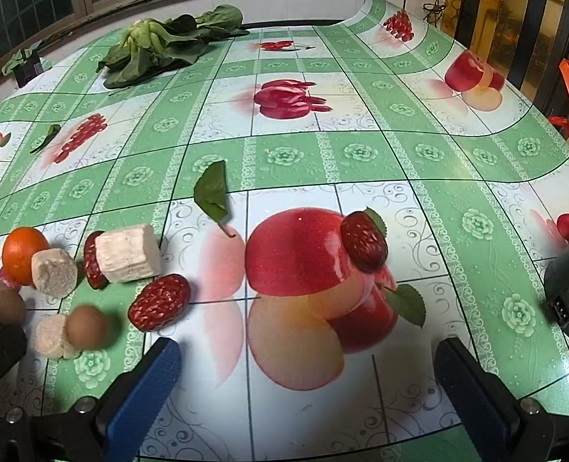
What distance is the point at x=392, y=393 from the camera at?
Roughly 9.5 cm
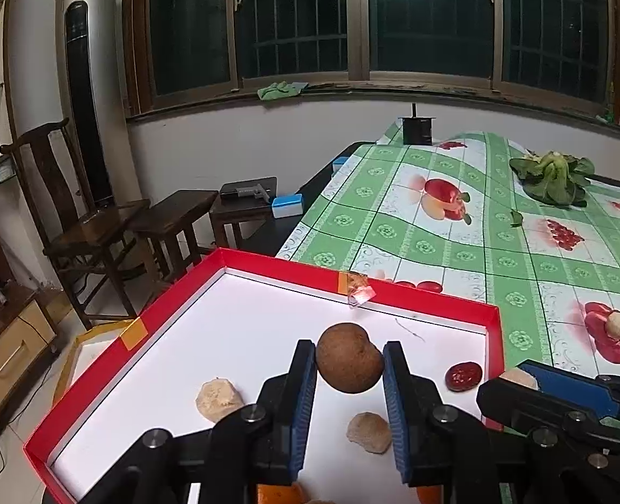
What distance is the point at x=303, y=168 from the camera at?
Roughly 154.1 cm
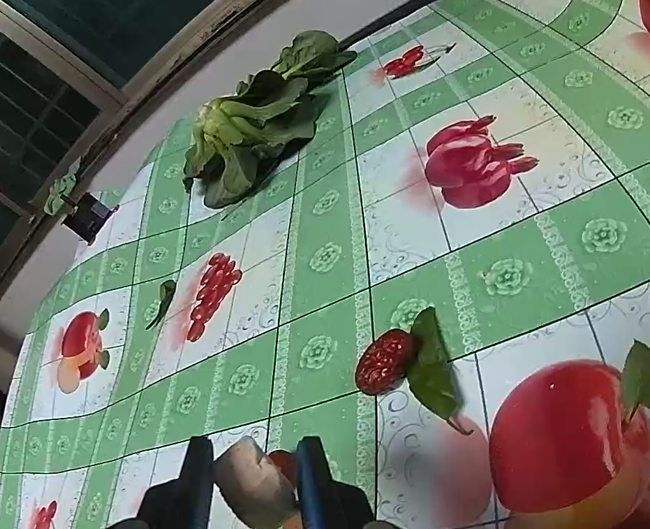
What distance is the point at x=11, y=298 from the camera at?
Roughly 158.9 cm
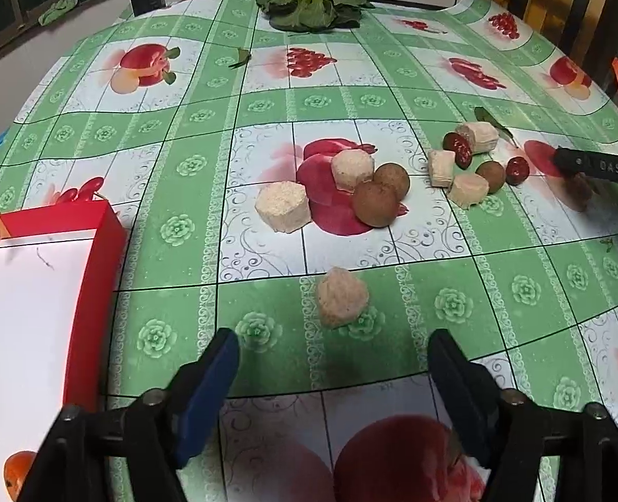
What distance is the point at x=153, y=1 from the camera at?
Roughly 34.9 cm
